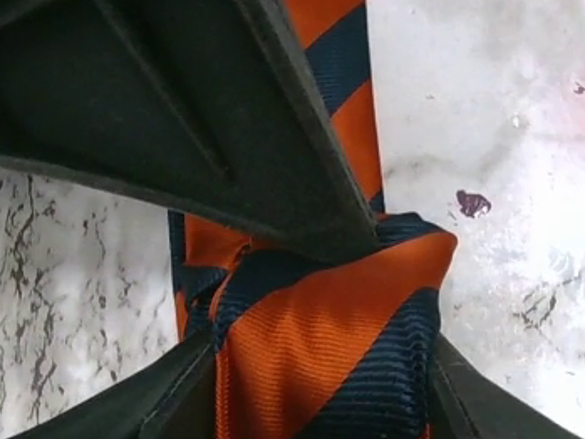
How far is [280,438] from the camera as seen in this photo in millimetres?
126

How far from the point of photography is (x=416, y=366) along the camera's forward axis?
0.125m

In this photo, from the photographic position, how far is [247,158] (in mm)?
137

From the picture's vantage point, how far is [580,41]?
0.194 m

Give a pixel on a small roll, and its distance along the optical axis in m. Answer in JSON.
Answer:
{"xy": [320, 376], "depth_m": 0.126}

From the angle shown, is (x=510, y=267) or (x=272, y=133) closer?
(x=272, y=133)

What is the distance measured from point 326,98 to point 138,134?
0.226ft

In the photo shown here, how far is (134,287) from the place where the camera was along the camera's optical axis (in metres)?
0.175

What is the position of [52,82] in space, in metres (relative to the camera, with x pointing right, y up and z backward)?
(-0.044, 0.025, -0.128)

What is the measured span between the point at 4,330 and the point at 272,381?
3.25 inches

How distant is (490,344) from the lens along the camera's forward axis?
166 millimetres

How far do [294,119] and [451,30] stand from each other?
8.8 centimetres

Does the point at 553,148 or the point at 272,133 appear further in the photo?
the point at 553,148

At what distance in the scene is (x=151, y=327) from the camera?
0.171 metres

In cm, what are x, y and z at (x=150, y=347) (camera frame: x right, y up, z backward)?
(-3.6, -3.3, -17.0)

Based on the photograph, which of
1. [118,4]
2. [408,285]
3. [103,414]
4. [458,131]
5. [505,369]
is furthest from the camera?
[458,131]

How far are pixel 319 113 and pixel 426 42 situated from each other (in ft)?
0.264

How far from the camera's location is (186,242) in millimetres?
176
